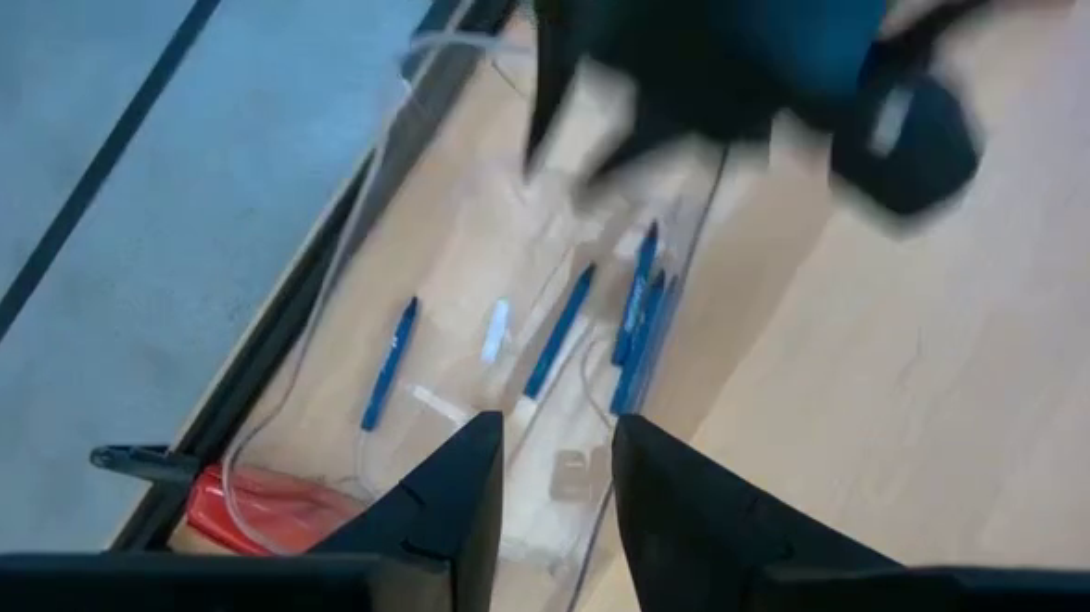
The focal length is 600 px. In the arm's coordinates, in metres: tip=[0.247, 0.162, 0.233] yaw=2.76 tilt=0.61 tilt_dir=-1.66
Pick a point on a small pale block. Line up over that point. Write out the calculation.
Small pale block: at (568, 471)
Going straight down, the gripper lands at: (610, 467)
Offset right in the image ≈ -0.025 m
Offset up in the image ≈ -0.002 m
Image right, in the arm's axes = (cos(yaw), sin(yaw)) = (cos(2.76), sin(2.76)) = (-0.928, 0.372)
Image up, in the arm's axes = (-sin(yaw), cos(yaw)) = (-0.372, -0.928)
Move = offset right × image right + offset up × image up = -0.025 × (-0.928, 0.372) + (-0.002) × (-0.372, -0.928) = (0.024, -0.007) m
Target = tip + move = (0.247, 0.162) + (0.024, -0.007) = (0.271, 0.155) m
Distance to move = √(0.024² + (-0.007)²) = 0.025 m
Lined up before moving (within 0.02 m)? 0.025 ≥ 0.02, so no
